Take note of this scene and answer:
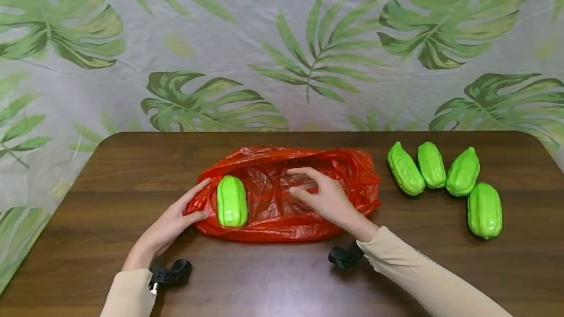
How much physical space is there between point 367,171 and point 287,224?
0.17 m

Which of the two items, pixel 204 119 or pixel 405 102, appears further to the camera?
pixel 204 119

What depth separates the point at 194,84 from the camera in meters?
0.59

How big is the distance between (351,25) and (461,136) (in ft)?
1.40

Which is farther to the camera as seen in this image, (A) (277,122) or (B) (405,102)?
(A) (277,122)

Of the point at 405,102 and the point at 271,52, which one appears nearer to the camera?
the point at 271,52

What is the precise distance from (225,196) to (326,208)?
0.19 m

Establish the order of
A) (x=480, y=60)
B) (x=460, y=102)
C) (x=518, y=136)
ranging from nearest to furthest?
(x=480, y=60), (x=460, y=102), (x=518, y=136)

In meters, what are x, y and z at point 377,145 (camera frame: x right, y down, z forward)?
(0.215, -0.031, 0.664)

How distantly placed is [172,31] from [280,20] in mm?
177

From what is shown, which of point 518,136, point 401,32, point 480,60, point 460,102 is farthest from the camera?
point 518,136

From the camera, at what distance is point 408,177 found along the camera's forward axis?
21.69 inches

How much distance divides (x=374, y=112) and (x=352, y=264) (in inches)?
13.56

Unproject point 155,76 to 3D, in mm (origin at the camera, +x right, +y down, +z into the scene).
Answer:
(-236, -171, 583)

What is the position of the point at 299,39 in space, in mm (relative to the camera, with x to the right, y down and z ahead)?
(28, -216, 478)

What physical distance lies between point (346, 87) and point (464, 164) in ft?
0.93

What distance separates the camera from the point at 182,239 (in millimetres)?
551

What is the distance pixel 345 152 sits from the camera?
57.9cm

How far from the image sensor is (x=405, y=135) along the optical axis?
2.284ft

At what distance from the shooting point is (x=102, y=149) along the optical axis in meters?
0.70

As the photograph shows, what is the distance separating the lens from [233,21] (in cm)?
46.4

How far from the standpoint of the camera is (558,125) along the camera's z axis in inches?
23.27

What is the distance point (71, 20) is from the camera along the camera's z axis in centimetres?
47.8
